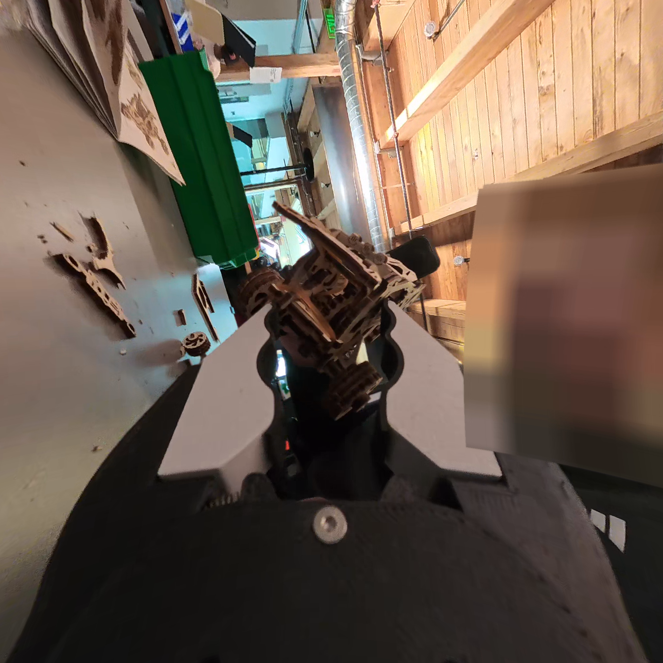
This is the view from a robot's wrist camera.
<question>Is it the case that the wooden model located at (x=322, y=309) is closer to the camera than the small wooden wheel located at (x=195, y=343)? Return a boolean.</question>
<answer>true</answer>
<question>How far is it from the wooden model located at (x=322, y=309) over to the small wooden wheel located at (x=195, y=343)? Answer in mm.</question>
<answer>163</answer>
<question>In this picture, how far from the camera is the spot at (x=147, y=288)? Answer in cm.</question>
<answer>21.0</answer>
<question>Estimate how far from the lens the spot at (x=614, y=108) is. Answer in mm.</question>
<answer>1953</answer>
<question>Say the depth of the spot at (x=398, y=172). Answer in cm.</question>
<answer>436.8</answer>
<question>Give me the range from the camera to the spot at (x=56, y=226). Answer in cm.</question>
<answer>12.3</answer>
